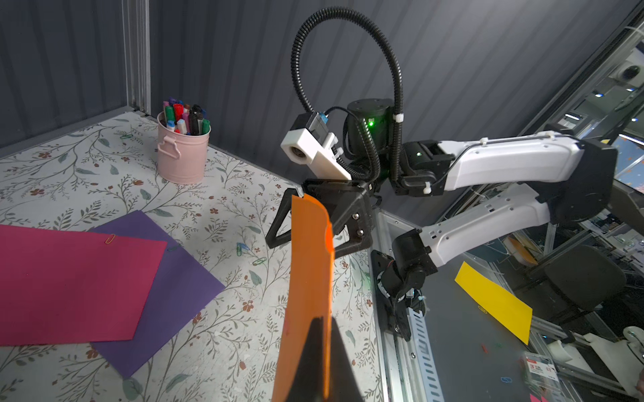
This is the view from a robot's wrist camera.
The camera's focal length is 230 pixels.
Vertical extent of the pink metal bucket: 104 mm
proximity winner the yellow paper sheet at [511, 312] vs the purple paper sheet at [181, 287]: the purple paper sheet
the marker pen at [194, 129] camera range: 448 mm
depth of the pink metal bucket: 458 mm
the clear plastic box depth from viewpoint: 502 mm
